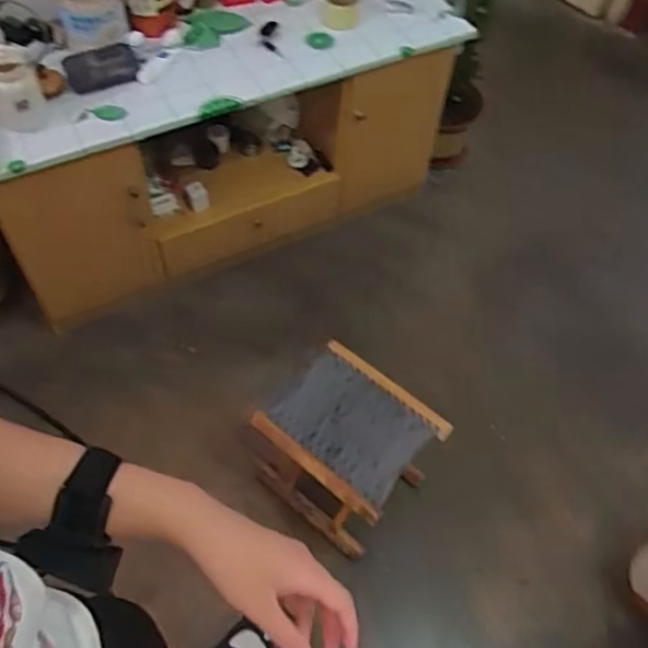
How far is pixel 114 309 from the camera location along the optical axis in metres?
1.629

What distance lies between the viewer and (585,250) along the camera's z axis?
6.056 feet

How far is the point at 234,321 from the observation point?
5.521ft

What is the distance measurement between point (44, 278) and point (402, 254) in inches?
38.07

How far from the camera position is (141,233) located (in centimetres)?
147.7

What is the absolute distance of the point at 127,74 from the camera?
133.7 centimetres

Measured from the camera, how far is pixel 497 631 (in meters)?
1.343

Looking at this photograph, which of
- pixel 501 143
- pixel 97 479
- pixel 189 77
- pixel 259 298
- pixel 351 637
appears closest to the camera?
pixel 97 479

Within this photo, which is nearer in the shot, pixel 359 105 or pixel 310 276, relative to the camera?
pixel 359 105

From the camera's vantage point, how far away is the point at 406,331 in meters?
1.791

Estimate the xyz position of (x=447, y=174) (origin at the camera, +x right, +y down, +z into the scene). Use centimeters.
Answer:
(37.6, -45.7, 199.0)

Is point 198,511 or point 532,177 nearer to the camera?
point 198,511

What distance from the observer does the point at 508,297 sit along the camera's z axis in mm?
1844

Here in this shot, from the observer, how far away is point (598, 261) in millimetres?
1826

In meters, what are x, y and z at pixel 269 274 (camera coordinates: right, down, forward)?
(-0.145, -0.134, 1.746)

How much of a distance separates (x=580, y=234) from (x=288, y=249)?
835mm

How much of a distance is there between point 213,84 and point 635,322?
1205mm

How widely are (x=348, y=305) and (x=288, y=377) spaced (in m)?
0.268

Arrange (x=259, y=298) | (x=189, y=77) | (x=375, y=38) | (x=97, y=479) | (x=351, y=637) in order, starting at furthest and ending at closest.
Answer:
(x=259, y=298) > (x=375, y=38) > (x=189, y=77) > (x=351, y=637) > (x=97, y=479)

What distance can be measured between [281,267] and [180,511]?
134.3 cm

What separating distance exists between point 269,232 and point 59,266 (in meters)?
0.516

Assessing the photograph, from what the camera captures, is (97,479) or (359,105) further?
(359,105)

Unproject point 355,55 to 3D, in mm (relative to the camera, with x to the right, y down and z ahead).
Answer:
(73, -630, 1520)
